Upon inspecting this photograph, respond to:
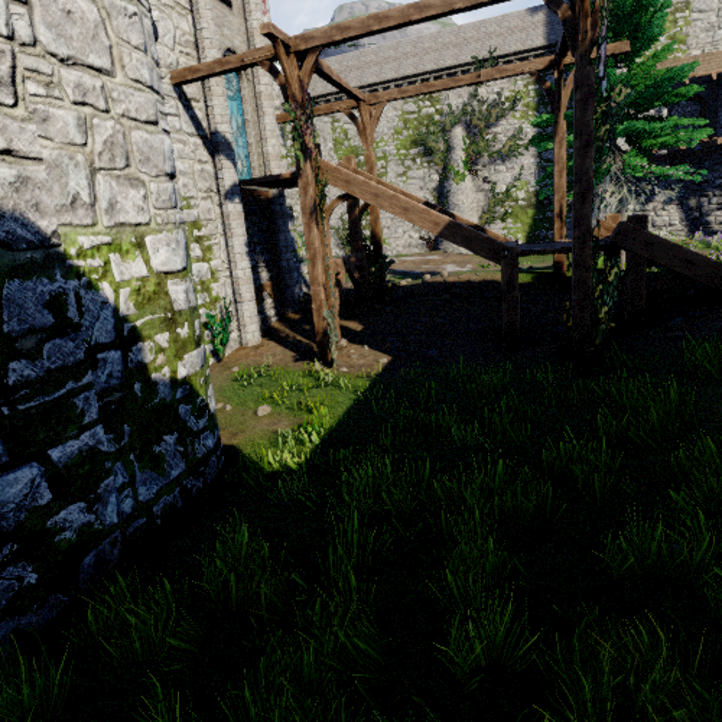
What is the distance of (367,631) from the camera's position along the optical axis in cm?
390

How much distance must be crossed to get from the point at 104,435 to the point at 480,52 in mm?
37553

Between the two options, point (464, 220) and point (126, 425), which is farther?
point (464, 220)

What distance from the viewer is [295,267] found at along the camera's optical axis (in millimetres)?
18230

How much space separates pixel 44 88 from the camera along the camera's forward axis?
4219 millimetres

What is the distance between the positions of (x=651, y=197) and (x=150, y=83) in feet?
110

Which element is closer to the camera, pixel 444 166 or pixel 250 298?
pixel 250 298

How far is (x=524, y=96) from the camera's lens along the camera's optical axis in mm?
32791

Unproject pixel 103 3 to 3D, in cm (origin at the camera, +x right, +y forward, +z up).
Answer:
(-290, 481, 403)

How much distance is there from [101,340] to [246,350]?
9.25 metres

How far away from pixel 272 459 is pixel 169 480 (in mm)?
1548

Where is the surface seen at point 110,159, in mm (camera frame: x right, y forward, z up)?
(-2852, 4985, 2301)

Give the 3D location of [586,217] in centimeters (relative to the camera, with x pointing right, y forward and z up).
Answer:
(459, 948, 296)

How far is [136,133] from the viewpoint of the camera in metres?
5.33

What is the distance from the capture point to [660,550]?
14.6ft

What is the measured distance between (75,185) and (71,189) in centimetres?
8

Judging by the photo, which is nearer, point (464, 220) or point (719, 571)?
point (719, 571)

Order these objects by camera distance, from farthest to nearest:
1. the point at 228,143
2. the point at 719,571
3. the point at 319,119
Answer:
the point at 319,119 → the point at 228,143 → the point at 719,571

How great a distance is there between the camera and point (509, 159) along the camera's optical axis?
1353 inches

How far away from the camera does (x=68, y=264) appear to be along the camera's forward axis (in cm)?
455

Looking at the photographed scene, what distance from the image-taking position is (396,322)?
586 inches

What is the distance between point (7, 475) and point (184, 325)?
8.99ft

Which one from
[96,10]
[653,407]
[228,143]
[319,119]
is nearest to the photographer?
[96,10]
